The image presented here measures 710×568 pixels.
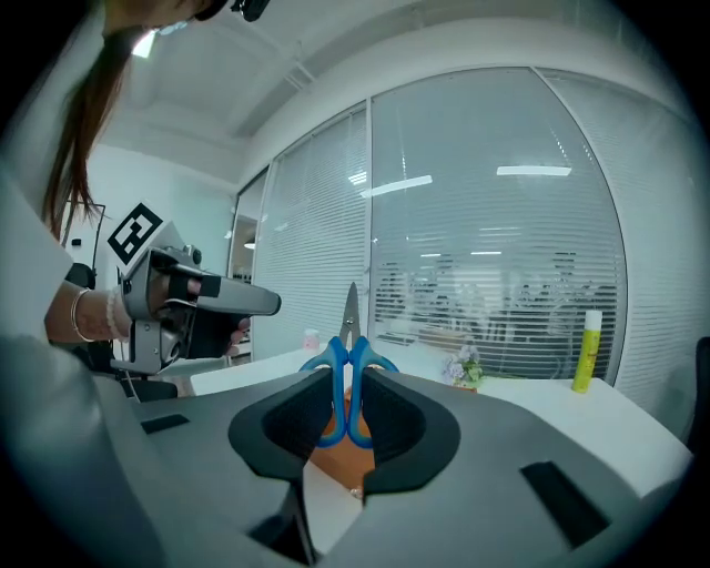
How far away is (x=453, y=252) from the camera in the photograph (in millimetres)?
553

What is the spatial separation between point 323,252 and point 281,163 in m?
1.13

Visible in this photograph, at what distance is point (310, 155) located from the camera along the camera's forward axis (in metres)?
1.04

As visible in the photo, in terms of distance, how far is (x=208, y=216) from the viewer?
1.59m

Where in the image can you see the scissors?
[348, 337]

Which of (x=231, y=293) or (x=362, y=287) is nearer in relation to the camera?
(x=231, y=293)

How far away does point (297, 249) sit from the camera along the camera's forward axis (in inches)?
39.47

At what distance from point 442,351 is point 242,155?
3211 mm

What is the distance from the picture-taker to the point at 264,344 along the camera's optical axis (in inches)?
45.76

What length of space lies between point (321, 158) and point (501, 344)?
4.564 feet

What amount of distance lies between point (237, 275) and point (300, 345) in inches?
58.98

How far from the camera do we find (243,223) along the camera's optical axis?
1.83 meters

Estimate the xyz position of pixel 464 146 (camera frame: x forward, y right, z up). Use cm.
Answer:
(51.2, 46.2, 58.0)

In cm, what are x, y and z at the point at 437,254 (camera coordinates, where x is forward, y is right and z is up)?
(58.4, 31.0, 11.2)

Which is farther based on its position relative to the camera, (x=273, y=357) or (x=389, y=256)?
(x=389, y=256)

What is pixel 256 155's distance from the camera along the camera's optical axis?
1.59 metres

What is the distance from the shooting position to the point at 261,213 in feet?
4.30
